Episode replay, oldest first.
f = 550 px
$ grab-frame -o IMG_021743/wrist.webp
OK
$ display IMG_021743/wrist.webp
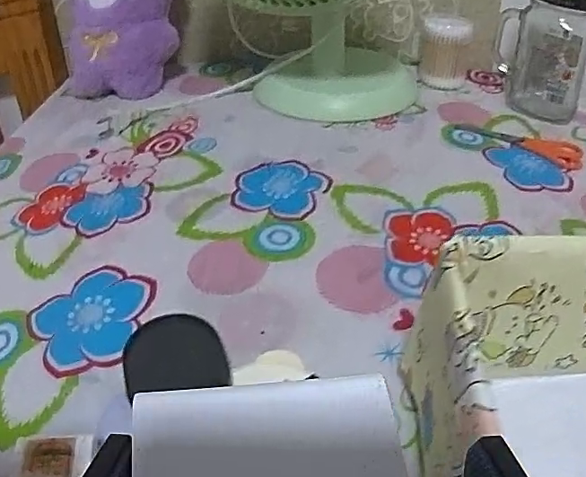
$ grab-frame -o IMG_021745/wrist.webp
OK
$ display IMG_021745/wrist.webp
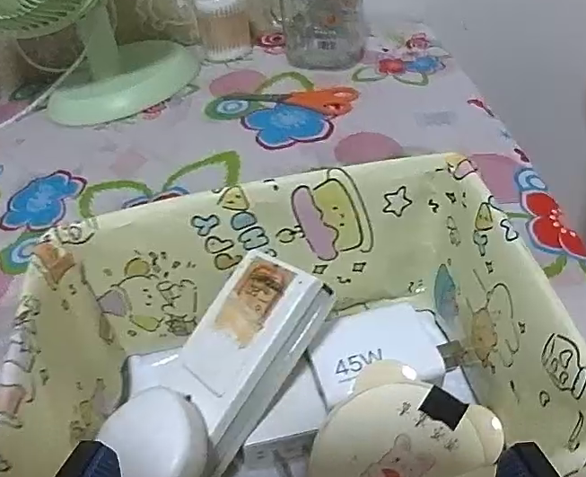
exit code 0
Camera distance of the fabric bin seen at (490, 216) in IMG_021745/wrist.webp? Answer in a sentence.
From where the picture was taken, the fabric bin seen at (490, 216) in IMG_021745/wrist.webp is about 0.211 metres away.
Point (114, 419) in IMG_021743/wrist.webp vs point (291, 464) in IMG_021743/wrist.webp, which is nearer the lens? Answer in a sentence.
Between point (114, 419) in IMG_021743/wrist.webp and point (291, 464) in IMG_021743/wrist.webp, the lens is nearest to point (291, 464) in IMG_021743/wrist.webp.
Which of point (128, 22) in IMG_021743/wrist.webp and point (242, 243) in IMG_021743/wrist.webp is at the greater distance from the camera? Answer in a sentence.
Seen from the camera, of point (128, 22) in IMG_021743/wrist.webp and point (242, 243) in IMG_021743/wrist.webp the further one is point (128, 22) in IMG_021743/wrist.webp.
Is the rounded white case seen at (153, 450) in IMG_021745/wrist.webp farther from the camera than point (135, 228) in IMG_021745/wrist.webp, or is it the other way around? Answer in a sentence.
Of the rounded white case seen at (153, 450) in IMG_021745/wrist.webp and point (135, 228) in IMG_021745/wrist.webp, the camera is farther from point (135, 228) in IMG_021745/wrist.webp.
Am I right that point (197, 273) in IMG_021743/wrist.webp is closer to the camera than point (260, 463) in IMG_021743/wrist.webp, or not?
No.
